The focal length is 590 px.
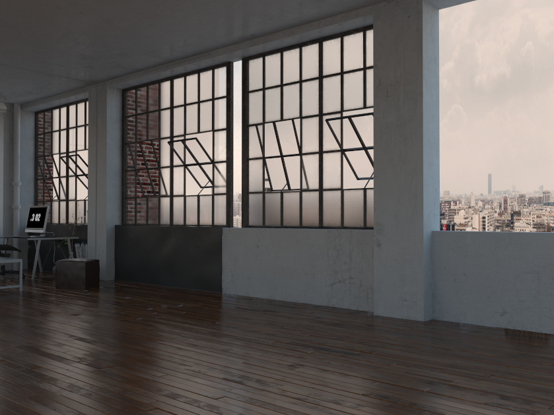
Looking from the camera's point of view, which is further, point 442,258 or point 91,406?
point 442,258

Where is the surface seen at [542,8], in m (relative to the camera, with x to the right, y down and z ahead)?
(13.30, -9.97, 29.91)

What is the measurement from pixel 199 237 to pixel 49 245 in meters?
4.26

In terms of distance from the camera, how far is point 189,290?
8147 millimetres

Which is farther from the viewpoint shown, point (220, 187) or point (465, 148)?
point (465, 148)

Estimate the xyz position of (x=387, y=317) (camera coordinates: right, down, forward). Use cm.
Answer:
(113, 112, 600)

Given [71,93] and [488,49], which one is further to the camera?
[488,49]

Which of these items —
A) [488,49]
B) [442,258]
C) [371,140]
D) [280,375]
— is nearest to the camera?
[280,375]

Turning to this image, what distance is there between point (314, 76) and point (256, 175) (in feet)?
4.94

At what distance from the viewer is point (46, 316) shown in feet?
19.5

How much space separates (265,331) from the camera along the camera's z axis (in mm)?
5223

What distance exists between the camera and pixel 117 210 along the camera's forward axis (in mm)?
9606

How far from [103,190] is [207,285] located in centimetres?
271

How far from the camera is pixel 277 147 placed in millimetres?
7426

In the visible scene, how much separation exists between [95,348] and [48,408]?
1459mm

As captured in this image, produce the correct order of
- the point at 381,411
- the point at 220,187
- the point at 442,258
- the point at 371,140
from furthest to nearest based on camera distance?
the point at 220,187 → the point at 371,140 → the point at 442,258 → the point at 381,411

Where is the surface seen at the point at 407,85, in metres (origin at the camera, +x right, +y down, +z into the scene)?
(1.31, -1.23, 5.94)

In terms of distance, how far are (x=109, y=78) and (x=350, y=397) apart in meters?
7.44

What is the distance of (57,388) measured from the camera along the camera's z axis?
3427 mm

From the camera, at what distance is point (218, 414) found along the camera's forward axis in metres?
3.00

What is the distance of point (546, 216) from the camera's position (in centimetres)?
2959

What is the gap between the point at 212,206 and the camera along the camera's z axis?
8238 mm

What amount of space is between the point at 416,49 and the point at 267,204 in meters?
2.75
